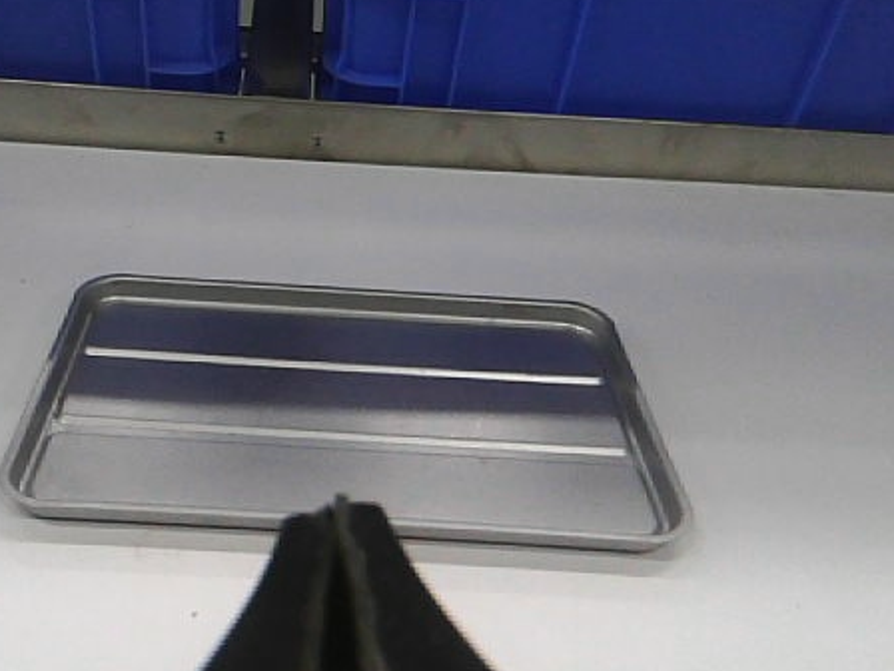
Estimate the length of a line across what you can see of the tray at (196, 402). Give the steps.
Physical size: about 24.0 cm
Opposite edges: (33, 393), (654, 430)
Size in the image = sqrt((654 - 33)^2 + (430 - 393)^2) = 622 px
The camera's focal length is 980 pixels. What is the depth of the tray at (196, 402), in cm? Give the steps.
Depth = focal length * physical size / size in the image = 980 * 24.0 / 622 = 37.8 cm
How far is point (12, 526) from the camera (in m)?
0.330
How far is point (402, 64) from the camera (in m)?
0.559
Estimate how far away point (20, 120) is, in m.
0.574
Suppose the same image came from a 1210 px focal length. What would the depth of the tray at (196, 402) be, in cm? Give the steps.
Depth = focal length * physical size / size in the image = 1210 * 24.0 / 622 = 46.7 cm
